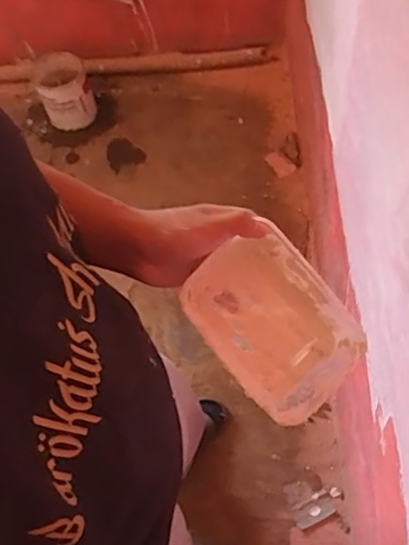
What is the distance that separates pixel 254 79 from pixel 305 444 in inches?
59.82

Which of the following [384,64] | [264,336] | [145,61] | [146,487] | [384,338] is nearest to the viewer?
[146,487]

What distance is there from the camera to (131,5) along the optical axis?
2.371 m

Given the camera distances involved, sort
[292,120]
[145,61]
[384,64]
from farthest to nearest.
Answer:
[145,61] → [292,120] → [384,64]

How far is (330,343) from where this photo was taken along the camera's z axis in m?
0.575

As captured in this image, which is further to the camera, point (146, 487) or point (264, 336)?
point (264, 336)

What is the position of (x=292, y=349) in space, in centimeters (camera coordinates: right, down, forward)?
(9.4, 8.1, 58.1)

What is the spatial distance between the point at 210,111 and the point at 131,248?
188.1cm

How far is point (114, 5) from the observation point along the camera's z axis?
7.784ft

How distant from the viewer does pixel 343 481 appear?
143.7 cm

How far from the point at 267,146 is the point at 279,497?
1.283 metres

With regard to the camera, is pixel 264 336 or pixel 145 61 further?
pixel 145 61

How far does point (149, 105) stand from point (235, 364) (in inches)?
77.59

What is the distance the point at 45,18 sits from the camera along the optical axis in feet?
7.652

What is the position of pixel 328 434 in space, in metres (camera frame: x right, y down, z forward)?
(0.342, 0.448, 1.499)

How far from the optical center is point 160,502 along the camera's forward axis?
54.5cm

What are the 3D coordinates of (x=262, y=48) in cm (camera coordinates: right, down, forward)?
(24.8, -89.9, 236.2)

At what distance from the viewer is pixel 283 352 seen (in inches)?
22.91

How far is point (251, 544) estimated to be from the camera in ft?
4.531

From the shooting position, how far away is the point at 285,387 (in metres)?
0.576

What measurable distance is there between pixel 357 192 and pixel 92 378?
80.8 centimetres

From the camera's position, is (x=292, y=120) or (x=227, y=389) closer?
(x=227, y=389)

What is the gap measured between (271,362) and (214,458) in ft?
3.321
